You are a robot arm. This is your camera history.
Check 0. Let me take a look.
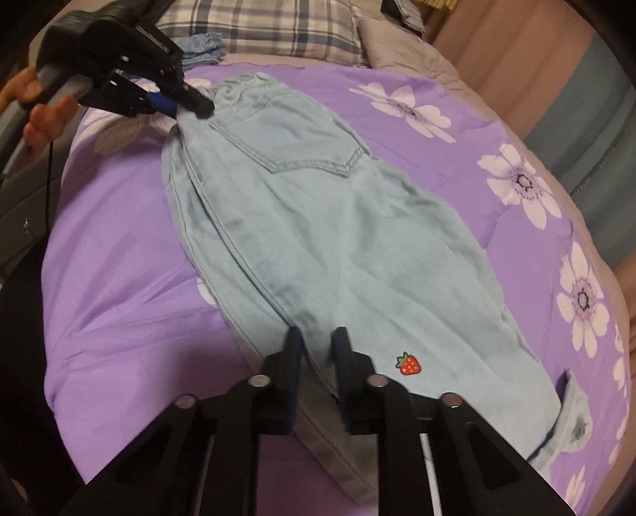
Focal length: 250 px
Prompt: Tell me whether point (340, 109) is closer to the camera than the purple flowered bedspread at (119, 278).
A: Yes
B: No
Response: B

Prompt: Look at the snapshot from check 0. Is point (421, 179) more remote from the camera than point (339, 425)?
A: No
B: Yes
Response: B

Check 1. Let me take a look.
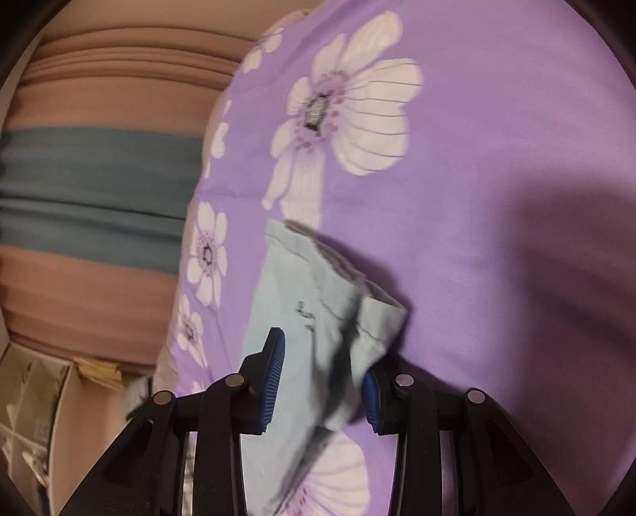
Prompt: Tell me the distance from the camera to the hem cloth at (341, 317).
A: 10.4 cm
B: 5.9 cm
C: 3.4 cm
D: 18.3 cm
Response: A

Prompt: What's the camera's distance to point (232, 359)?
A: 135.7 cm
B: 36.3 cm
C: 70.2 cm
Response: B

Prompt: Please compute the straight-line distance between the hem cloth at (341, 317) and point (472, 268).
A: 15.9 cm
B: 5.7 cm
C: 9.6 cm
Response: B

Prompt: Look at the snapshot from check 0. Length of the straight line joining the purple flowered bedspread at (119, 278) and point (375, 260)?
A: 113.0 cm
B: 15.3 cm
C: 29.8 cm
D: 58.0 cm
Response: B

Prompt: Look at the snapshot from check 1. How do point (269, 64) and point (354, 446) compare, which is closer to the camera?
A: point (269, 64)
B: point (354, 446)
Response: B

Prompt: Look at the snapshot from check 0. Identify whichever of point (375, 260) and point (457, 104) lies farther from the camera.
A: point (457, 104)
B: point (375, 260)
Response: A

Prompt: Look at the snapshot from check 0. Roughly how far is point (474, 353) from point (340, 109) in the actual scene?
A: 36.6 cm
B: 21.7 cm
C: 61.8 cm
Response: A

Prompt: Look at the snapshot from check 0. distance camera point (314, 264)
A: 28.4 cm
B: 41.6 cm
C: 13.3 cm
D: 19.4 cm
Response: C

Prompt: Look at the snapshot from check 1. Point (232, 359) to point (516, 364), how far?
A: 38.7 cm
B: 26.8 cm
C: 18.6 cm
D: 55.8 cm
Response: A

